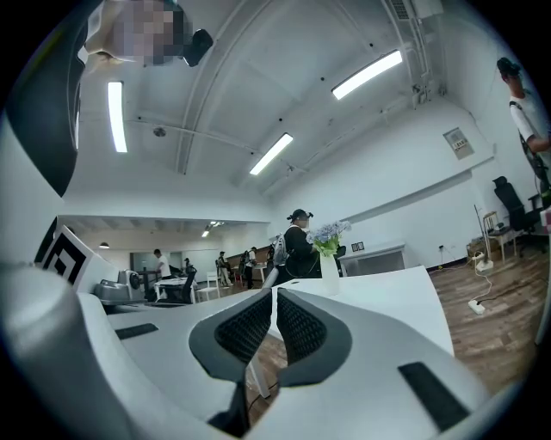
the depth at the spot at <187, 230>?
554.8 cm.
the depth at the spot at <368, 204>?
231.9 cm.
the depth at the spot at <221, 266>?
508.3 cm.
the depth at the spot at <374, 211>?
224.8 cm.
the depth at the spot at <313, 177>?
324.8 cm.
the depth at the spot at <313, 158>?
298.9 cm.
